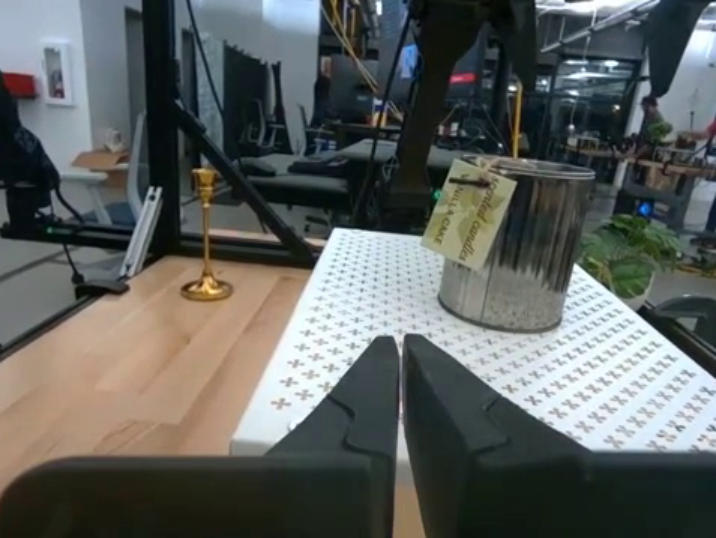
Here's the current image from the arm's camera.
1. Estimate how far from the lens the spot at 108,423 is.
Maybe 38 cm.
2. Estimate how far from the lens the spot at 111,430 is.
Maybe 38 cm.
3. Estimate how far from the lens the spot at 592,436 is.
Maybe 19 cm.
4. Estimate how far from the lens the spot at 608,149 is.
Maybe 432 cm.
